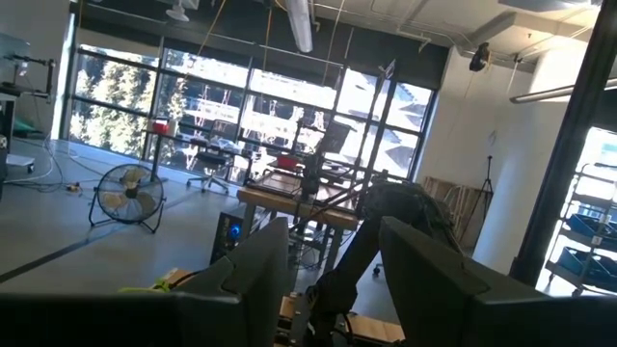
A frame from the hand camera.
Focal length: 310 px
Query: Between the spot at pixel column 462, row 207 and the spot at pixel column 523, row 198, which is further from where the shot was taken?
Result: spot at pixel column 462, row 207
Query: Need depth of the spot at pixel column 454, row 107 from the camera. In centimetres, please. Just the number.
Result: 443
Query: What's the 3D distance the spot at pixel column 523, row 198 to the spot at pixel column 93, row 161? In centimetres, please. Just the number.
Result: 591
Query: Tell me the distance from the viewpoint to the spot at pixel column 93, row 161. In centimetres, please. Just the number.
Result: 456
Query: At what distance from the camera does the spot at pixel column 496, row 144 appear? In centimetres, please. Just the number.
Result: 445
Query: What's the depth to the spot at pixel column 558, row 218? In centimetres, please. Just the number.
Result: 58
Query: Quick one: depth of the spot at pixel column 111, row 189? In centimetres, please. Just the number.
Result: 292
